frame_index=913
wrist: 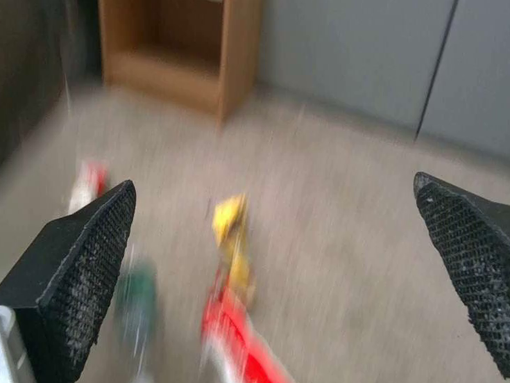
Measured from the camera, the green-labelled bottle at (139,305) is 43 cm away.
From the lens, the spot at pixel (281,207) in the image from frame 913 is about 68 cm away.
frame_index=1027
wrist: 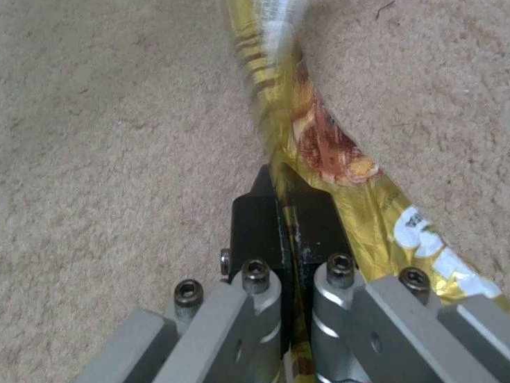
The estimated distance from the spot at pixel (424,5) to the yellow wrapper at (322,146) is 10 cm.
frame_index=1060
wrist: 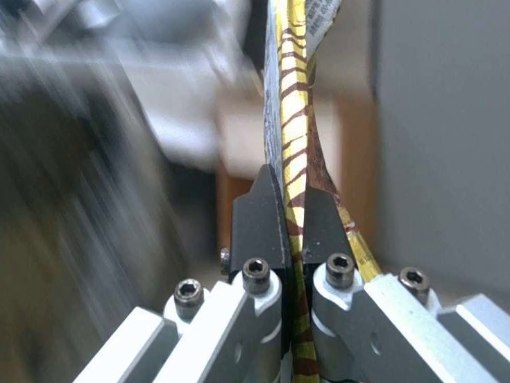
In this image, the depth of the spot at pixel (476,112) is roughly 90 cm.
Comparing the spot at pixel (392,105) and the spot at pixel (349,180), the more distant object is the spot at pixel (392,105).
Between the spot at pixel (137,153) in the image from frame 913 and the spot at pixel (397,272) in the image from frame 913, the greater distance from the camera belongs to the spot at pixel (137,153) in the image from frame 913.
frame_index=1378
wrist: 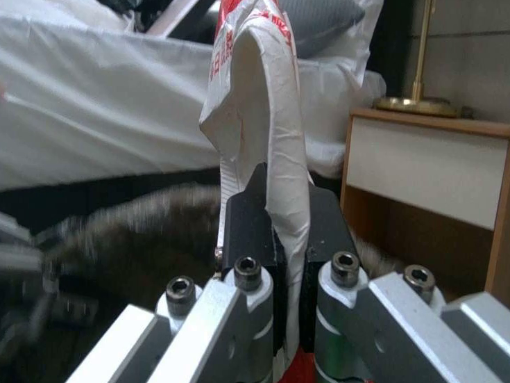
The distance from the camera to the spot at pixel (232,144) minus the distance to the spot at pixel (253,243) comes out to 6 cm.
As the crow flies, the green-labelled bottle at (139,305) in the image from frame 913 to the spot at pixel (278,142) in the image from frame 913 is 51 cm.
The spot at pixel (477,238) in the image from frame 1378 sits 99 cm from the camera.
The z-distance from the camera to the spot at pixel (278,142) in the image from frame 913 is 86 cm.
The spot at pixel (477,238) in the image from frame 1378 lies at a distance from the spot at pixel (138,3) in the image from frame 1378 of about 134 cm.
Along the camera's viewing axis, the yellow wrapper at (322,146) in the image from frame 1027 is 15 cm out.
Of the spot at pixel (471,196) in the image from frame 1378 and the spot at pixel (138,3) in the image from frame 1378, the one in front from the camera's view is the spot at pixel (471,196) in the image from frame 1378.
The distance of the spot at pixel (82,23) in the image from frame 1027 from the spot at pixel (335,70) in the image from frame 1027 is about 16 cm.
